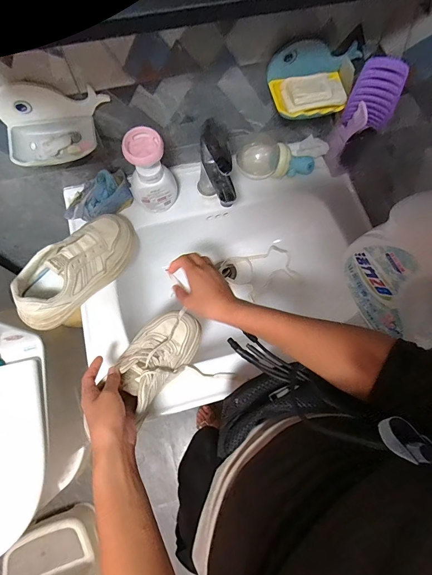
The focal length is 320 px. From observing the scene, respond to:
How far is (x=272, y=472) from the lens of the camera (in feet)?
1.069

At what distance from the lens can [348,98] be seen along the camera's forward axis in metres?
0.504

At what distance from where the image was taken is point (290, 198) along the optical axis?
689 millimetres

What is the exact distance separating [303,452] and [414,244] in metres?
0.290

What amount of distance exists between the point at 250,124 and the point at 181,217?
0.226 meters

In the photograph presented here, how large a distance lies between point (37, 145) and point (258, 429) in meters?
0.527

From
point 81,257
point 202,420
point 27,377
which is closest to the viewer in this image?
point 81,257

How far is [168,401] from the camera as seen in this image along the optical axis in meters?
0.531

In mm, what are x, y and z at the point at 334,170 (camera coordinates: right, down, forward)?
(250, -246, 665)

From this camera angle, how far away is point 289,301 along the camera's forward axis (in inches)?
29.51

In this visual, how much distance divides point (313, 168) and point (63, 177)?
50.4 centimetres

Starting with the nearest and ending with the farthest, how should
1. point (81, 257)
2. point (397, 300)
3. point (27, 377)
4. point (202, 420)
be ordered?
point (397, 300), point (81, 257), point (27, 377), point (202, 420)

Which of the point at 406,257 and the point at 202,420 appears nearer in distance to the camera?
the point at 406,257

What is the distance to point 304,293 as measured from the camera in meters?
0.726

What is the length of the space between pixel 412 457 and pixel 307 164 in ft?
1.869

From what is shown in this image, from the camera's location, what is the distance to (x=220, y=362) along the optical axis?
561mm

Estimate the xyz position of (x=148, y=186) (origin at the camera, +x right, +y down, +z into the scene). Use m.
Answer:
(-0.120, -0.181, 0.569)

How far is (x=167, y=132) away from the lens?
0.571 metres

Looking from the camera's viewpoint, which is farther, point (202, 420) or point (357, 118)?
point (202, 420)

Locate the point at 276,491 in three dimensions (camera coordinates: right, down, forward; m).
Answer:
(0.057, 0.194, 0.301)

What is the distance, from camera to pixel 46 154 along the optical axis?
0.488 meters

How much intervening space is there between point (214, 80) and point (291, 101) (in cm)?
12.8

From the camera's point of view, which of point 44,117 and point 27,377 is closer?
point 44,117
